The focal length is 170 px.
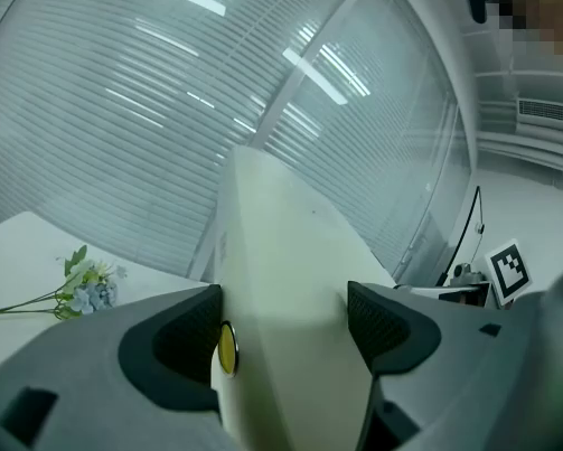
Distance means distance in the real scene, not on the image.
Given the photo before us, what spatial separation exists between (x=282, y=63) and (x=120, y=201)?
1.757 feet

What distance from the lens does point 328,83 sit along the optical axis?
15.18 inches

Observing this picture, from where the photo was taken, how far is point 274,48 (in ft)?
0.952

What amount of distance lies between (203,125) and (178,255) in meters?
0.342

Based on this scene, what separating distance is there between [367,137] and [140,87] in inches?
26.93

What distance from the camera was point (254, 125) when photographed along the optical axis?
0.365 m

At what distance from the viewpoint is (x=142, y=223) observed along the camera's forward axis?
350 millimetres

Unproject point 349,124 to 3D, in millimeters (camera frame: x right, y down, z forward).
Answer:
(226, -323, 468)

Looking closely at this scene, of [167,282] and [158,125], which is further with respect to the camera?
[167,282]

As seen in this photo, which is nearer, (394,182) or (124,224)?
(124,224)

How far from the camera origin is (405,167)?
0.656 metres

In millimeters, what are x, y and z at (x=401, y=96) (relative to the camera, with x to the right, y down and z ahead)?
(516, -526, 501)

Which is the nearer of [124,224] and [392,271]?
[124,224]

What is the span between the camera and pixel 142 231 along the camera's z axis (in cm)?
35.7

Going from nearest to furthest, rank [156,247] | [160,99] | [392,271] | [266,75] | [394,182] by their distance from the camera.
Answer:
[160,99], [266,75], [156,247], [394,182], [392,271]

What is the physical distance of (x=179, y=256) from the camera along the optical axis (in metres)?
0.423

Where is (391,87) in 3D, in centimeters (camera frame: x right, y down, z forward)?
(44.5, -53.0, 46.7)

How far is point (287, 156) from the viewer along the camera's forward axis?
43.6 cm

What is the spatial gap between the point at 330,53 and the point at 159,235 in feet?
2.357

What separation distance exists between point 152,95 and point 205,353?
0.452 metres

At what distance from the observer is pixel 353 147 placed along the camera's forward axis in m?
0.506

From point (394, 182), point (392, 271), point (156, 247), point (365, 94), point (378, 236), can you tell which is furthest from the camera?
point (392, 271)

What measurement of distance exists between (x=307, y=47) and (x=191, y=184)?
1.580ft
